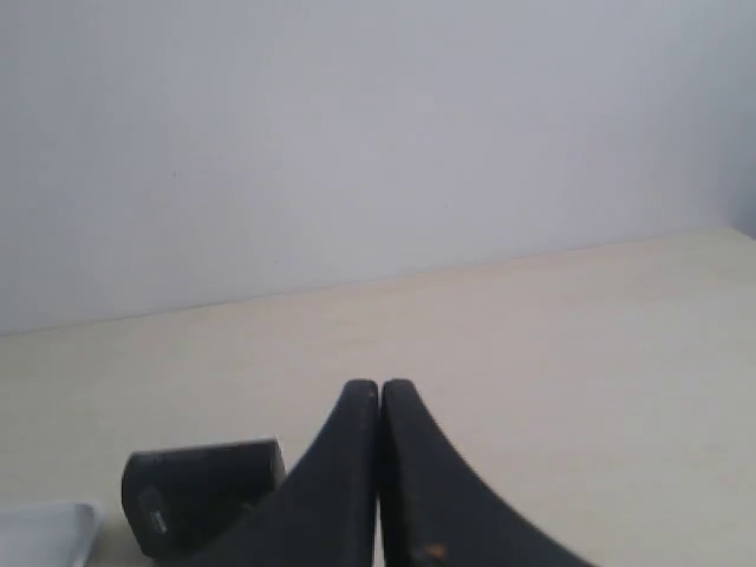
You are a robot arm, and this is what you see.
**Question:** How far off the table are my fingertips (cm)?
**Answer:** 23.0

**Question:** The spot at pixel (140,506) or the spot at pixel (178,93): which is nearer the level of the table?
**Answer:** spot at pixel (140,506)

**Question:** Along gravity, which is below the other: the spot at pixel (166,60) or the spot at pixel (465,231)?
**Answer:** spot at pixel (465,231)

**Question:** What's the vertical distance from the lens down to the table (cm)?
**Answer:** 31.0

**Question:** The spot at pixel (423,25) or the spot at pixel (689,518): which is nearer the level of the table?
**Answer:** spot at pixel (689,518)

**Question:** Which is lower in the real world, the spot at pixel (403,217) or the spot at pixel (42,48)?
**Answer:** spot at pixel (403,217)

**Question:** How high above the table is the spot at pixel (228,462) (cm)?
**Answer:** 6.4

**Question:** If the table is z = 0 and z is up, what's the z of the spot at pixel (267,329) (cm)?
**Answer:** 0.0

